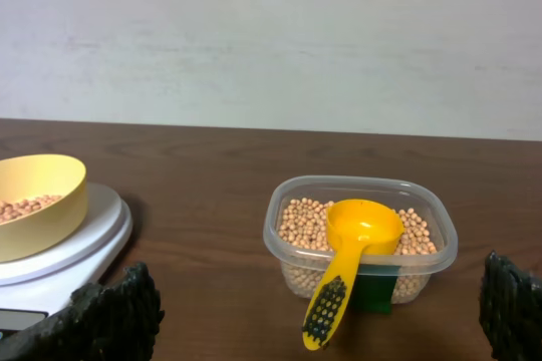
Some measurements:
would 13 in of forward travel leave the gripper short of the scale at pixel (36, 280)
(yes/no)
no

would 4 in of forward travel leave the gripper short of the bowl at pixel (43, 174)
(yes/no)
yes

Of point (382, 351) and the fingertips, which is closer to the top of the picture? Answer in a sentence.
The fingertips are closer to the top edge than point (382, 351).

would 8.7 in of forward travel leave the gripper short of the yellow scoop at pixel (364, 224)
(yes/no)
no

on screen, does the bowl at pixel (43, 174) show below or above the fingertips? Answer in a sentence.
The bowl at pixel (43, 174) appears above the fingertips in the image.

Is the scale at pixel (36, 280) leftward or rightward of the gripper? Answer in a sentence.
The side of the gripper that the scale at pixel (36, 280) is on is the left.

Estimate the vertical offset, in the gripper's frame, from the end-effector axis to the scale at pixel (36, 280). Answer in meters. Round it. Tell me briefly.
Shift 0.12 m down.

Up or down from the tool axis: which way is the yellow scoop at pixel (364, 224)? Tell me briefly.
Shift down.

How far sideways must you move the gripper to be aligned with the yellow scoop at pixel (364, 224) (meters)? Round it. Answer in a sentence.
The lateral offset of the yellow scoop at pixel (364, 224) from the gripper fingertips is 0.05 m right.

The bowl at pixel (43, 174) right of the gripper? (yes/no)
no

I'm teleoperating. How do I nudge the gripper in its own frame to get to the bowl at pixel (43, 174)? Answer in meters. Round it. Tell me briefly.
Go 0.27 m left, 0.06 m down and 0.23 m forward.

